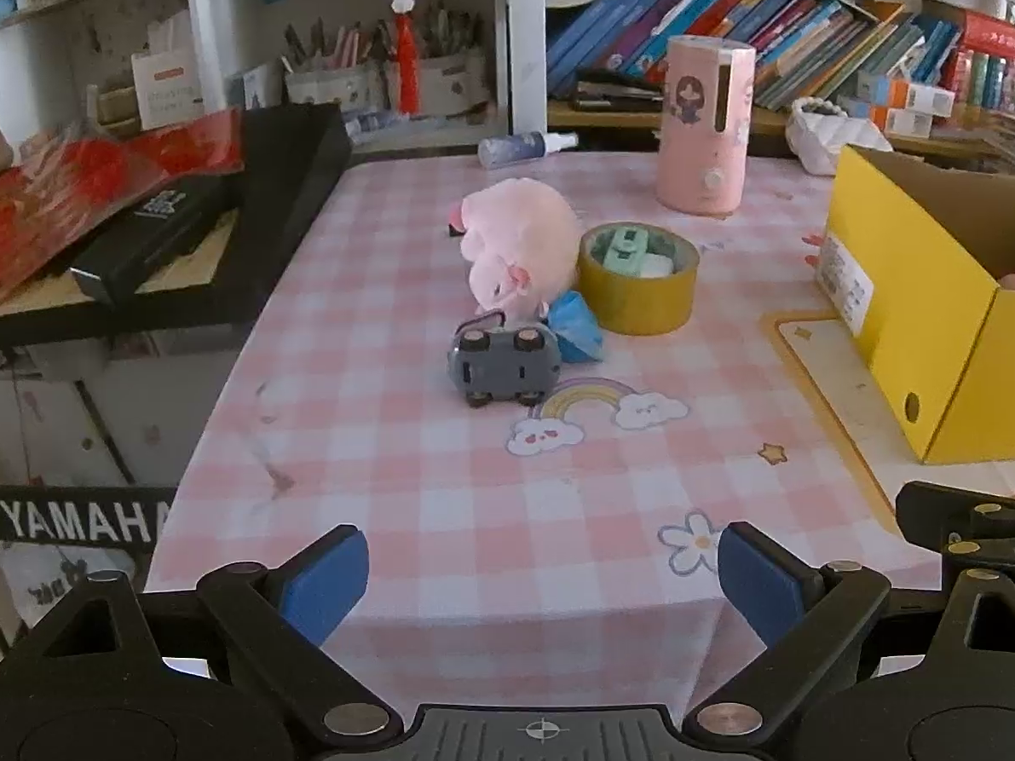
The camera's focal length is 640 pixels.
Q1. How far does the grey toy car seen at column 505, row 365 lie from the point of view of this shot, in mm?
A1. about 347 millimetres

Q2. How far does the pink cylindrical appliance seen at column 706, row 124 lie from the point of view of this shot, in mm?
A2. about 522 millimetres

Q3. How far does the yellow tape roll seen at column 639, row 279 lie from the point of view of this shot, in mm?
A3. about 397 millimetres

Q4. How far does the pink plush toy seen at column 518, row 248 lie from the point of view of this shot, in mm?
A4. about 391 millimetres

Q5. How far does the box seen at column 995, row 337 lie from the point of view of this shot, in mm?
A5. about 262 millimetres

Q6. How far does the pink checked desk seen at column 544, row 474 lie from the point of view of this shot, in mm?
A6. about 320 millimetres

